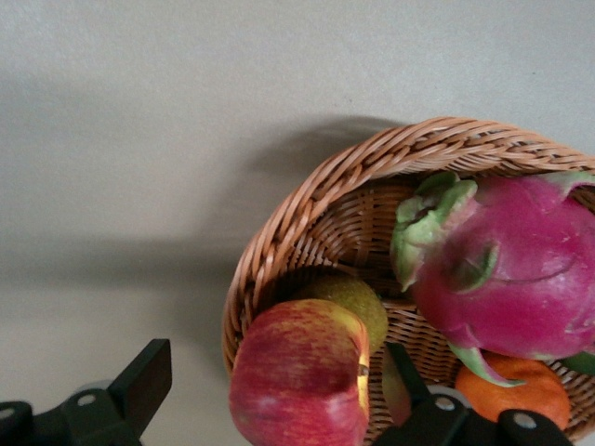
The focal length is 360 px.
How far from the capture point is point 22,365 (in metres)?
0.243

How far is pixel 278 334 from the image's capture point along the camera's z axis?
0.156 m

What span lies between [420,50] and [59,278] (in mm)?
269

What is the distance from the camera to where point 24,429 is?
96mm

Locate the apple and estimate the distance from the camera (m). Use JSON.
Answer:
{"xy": [297, 382], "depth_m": 0.142}

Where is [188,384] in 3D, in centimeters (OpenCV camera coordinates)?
(-8.6, 12.1, 27.5)

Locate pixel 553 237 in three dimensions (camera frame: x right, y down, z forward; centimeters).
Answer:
(11.7, 0.5, 16.4)

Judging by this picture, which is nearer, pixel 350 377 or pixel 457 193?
pixel 350 377

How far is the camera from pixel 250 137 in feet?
0.723

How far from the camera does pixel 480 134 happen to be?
0.181m

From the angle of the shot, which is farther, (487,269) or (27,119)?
(27,119)

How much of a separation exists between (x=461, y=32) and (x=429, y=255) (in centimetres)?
14.7

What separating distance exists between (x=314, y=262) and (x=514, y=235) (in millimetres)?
117

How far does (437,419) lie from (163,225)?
18.9cm

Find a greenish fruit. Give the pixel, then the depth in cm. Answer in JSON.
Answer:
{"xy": [358, 297], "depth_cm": 21.0}

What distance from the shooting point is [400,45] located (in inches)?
8.61

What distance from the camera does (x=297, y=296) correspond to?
206mm

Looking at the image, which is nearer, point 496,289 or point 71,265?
point 496,289

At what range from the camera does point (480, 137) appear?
18.2cm
